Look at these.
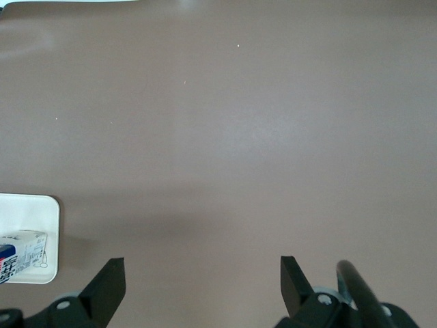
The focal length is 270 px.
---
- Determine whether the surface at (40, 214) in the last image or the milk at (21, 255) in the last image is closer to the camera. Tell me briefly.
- The milk at (21, 255) in the last image sits closer.
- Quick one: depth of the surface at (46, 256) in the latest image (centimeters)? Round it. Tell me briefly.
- Looks like 64 cm.
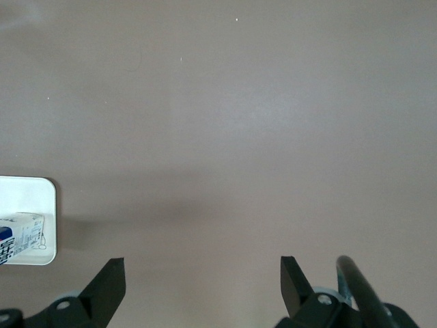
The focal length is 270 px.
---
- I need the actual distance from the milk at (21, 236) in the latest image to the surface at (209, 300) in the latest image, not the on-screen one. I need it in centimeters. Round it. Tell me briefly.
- That's roughly 46 cm.
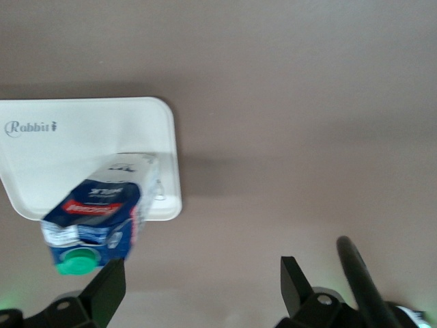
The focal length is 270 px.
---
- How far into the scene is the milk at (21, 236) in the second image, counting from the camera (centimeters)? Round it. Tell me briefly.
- It's roughly 56 cm from the lens.
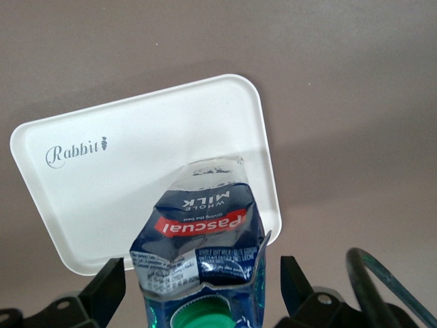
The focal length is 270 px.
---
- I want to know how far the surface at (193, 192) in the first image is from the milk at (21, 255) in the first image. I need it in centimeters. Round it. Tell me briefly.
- Close to 39 cm.
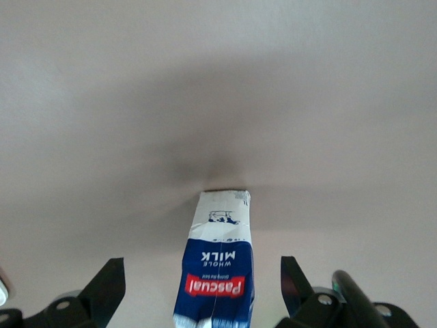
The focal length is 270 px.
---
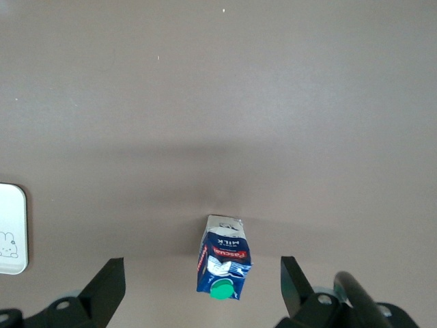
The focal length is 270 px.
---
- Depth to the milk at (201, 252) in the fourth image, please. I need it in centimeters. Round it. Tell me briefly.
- About 12 cm from the camera.
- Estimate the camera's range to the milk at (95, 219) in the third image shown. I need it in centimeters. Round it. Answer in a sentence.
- The camera is 25 cm from the milk at (95, 219) in the third image shown.
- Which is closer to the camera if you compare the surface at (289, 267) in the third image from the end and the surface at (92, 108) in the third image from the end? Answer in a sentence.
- The surface at (289, 267) in the third image from the end is closest.
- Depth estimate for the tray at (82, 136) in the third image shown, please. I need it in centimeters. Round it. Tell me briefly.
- I'd estimate 41 cm.
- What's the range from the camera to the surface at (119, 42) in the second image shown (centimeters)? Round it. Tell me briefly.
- 61 cm or so.
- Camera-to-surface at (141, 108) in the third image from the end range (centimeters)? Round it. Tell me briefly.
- 30 cm, roughly.
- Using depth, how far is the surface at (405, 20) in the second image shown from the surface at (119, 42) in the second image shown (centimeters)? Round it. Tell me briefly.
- About 66 cm.
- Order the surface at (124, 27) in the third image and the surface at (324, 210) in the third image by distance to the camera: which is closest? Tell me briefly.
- The surface at (124, 27) in the third image, it seems.
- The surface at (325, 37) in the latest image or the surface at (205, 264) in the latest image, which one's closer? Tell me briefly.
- Closer: the surface at (205, 264) in the latest image
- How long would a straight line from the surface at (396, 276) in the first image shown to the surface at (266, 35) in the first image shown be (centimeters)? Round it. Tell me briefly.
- Around 68 cm, point to point.
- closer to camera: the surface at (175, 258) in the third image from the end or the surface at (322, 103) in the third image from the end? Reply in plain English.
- The surface at (175, 258) in the third image from the end, I think.
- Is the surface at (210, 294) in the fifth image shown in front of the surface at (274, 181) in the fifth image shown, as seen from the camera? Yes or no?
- Yes.
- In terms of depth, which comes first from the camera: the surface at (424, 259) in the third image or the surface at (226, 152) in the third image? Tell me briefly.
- I'd say the surface at (226, 152) in the third image.
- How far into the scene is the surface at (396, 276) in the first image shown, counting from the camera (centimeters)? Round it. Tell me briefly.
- Roughly 66 cm from the viewpoint.
